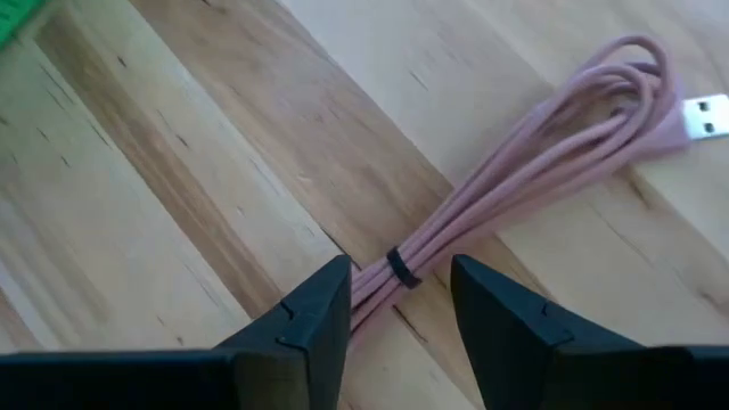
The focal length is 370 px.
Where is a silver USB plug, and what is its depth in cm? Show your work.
Location: (705, 114)
Edges: (704, 95), (709, 138)
Size in the image = √((709 - 704)² + (138 - 95)²) = 43 px
Actual size ≈ 1.3 cm
Distance from the camera = focal length × actual size / size in the image = 370 × 1.3 / 43 = 11.2 cm
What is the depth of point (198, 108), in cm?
14.5
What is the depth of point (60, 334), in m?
0.161
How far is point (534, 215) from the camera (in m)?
0.120
